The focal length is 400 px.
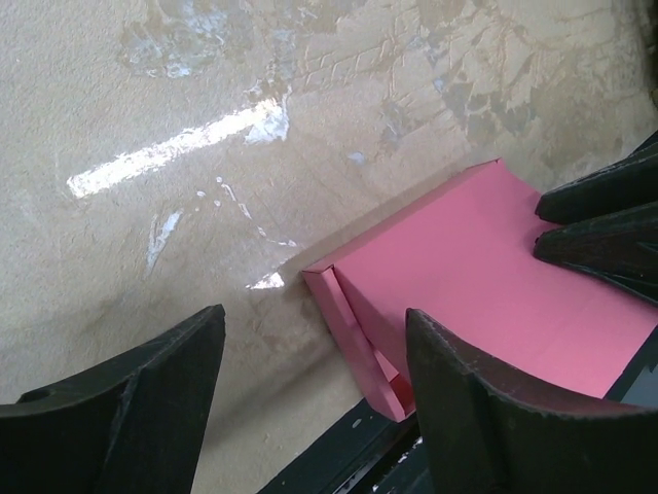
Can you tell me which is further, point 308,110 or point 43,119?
point 308,110

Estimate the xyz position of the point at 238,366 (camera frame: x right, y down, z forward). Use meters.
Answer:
(-0.043, 0.051, 0.175)

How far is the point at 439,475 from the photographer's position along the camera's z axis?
4.04 inches

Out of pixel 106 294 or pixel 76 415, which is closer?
pixel 76 415

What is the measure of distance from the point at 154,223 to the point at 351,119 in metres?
0.11

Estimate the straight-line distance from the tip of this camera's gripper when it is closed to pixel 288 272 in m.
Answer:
0.04

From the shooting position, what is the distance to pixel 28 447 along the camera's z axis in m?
0.05

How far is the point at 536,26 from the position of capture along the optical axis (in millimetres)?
280

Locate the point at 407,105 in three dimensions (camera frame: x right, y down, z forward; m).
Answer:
(0.040, -0.081, 0.223)

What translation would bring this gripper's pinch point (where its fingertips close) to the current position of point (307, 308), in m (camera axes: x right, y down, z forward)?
(-0.005, 0.003, 0.044)

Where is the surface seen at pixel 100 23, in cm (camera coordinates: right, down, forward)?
(-9.0, -8.7, 15.1)

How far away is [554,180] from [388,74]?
0.15m

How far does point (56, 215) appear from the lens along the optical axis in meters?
0.14

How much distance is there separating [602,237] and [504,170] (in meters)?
0.07

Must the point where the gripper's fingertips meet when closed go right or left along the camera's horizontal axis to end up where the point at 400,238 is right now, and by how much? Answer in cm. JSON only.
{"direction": "right", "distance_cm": 3.7}

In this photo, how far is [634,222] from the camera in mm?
148

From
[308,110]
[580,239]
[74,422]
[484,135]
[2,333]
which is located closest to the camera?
[74,422]

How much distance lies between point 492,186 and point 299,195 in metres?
0.10

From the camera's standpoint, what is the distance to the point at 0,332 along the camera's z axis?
136 mm

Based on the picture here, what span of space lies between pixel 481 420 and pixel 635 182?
0.476 ft

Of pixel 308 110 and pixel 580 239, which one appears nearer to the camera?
pixel 580 239

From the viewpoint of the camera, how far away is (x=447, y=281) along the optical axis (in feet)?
0.56

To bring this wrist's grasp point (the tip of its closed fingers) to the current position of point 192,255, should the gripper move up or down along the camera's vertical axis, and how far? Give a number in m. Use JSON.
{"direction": "up", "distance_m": 0.022}

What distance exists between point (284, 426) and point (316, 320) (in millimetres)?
51

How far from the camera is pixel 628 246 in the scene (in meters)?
0.15

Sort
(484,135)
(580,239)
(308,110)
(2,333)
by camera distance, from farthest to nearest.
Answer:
(484,135), (308,110), (580,239), (2,333)

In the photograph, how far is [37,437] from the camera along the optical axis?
5.5 centimetres
